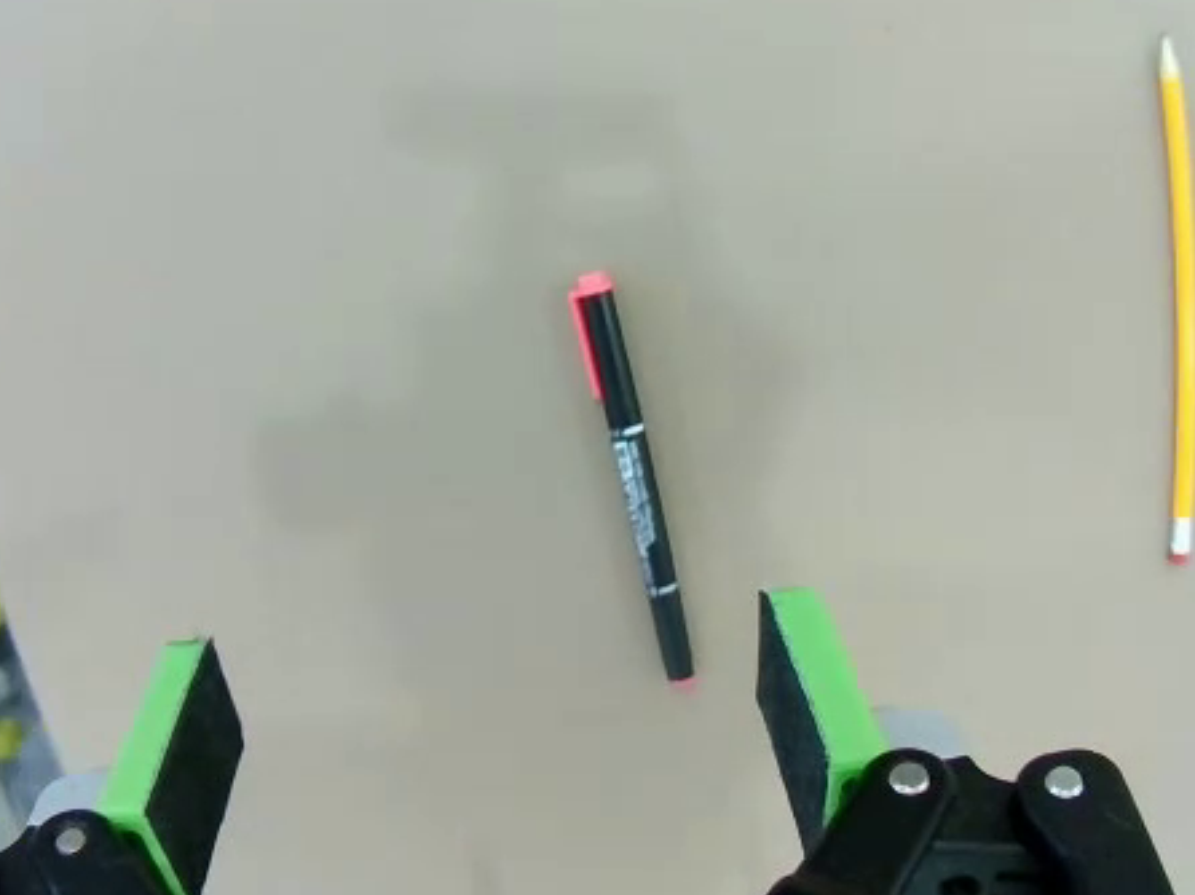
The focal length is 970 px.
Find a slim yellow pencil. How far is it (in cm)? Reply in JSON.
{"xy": [1182, 306], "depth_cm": 27.1}
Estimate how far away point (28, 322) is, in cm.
32.7
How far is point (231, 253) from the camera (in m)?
0.314
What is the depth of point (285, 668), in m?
0.328
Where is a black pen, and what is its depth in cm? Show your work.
Location: (630, 480)
Edge pixels: (587, 276), (680, 678)
Size in the image = √((680 − 587)² + (678 − 276)²) = 413 px
Real size ≈ 13.3 cm
Distance from the camera = focal length × real size / size in the image = 970 × 13.3 / 413 = 31.2 cm
